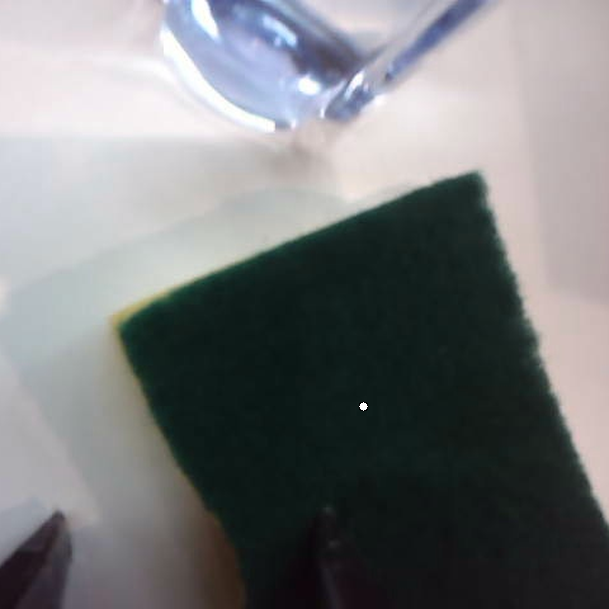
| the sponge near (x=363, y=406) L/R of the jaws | Right. |
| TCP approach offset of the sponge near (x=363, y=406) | 20mm. |
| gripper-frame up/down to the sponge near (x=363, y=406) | 11mm up. |
